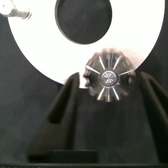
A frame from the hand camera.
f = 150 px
Operator: the gear at pixel (108, 78), width
Reply in plain English.
Robot: The width across the gear at pixel (108, 78) works out to 4.1 centimetres.
Operator: the depth at the disc at pixel (38, 42)? Reply in plain English.
Robot: The disc at pixel (38, 42) appears at a camera distance of 14.2 centimetres.
